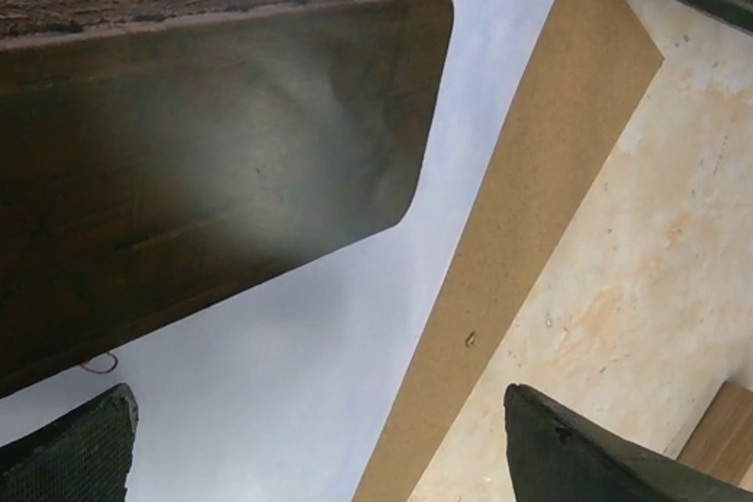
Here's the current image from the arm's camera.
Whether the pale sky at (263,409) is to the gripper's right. no
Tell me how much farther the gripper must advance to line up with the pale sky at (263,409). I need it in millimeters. 14 mm
